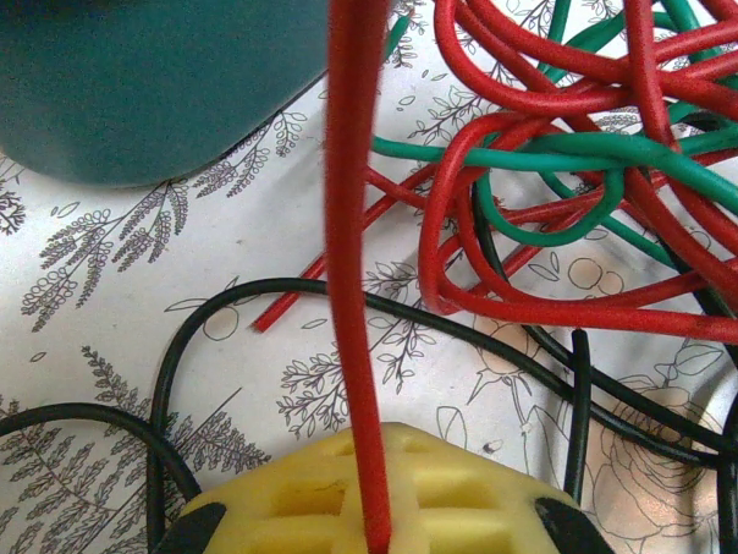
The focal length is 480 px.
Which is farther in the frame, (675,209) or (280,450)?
(675,209)

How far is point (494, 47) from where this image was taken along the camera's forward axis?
0.254ft

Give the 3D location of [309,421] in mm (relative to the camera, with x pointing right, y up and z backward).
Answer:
(-12, -30, -100)

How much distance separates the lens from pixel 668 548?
0.09 m

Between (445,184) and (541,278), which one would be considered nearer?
(445,184)

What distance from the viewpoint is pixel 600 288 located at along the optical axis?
0.11m

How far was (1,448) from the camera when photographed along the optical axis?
97 millimetres

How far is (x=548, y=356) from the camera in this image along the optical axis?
10.6 centimetres

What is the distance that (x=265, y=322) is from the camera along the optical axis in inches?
4.23

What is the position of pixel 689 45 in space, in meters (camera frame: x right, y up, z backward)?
(0.044, 0.032, -0.064)

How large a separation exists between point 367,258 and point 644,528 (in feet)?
0.26

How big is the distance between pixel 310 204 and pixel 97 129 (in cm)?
5.0

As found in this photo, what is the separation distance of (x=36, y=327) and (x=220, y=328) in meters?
0.04

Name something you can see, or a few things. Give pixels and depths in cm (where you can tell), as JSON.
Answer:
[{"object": "counter", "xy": [136, 274], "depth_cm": 11.5}, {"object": "teal bin", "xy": [121, 78], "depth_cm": 8.8}, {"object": "single red cable", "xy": [352, 226]}]

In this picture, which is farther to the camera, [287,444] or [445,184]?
[287,444]

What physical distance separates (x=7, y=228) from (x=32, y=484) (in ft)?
0.21

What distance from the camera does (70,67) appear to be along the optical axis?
0.267 ft

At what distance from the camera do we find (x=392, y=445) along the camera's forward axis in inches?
3.18
